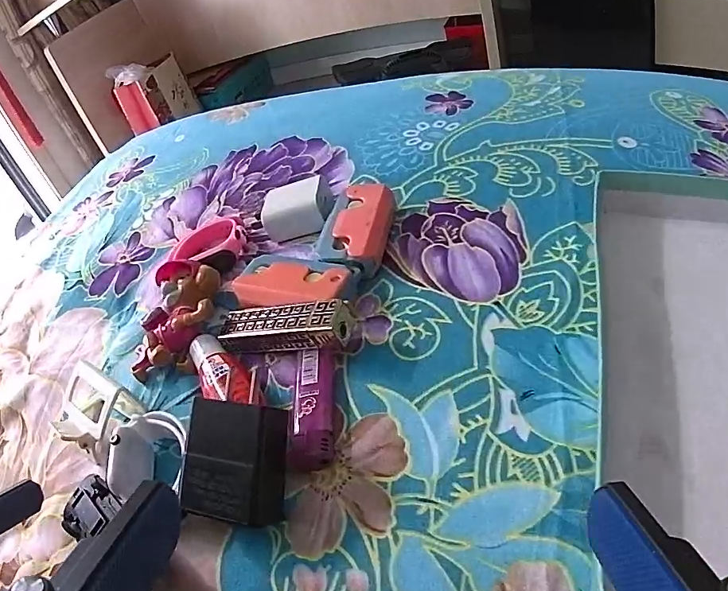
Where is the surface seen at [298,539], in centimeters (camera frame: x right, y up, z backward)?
(-2.9, -10.4, -18.9)

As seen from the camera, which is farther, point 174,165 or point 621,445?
point 174,165

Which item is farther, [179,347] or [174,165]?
[174,165]

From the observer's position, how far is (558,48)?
1128mm

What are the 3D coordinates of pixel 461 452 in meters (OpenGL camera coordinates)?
(0.042, -0.066, -0.197)

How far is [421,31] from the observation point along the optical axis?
1509mm

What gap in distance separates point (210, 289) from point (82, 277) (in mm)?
178

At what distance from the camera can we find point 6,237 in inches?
65.39

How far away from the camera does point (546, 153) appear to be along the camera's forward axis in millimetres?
329

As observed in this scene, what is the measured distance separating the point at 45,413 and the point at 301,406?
8.21 inches

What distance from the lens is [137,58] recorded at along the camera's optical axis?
1.454m

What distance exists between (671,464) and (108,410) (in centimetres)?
27.7

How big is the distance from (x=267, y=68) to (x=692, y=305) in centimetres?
187.3

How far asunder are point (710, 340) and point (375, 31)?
1678 millimetres

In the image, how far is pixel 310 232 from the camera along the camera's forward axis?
1.105 ft

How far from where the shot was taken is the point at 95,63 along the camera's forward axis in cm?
130.3

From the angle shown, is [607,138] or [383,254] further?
[607,138]

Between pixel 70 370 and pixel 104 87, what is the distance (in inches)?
56.45

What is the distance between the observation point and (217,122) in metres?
0.534

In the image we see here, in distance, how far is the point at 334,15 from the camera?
1.389 metres

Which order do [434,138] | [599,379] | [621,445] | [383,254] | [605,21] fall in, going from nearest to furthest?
[621,445] < [599,379] < [383,254] < [434,138] < [605,21]

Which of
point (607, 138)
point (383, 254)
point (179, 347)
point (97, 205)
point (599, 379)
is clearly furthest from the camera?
point (97, 205)

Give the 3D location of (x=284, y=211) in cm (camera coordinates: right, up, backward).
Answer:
(-5.5, 5.8, -32.9)
